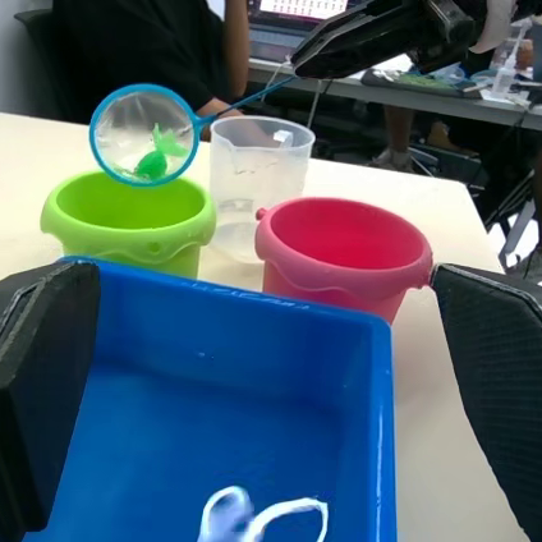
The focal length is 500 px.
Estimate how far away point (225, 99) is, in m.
1.15
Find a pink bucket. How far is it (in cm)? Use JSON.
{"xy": [349, 255], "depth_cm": 37.1}
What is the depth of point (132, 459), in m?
0.26
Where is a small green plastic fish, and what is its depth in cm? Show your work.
Position in the image: (152, 166)
Edges: (152, 180), (173, 135)
Apparent size = sqrt((173 - 152)^2 + (180 - 135)^2) = 50 px
Real size: about 3.5 cm
Distance from the camera = focal length * real size / apparent size = 500 * 3.5 / 50 = 35.0 cm
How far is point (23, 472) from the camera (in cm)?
6.4
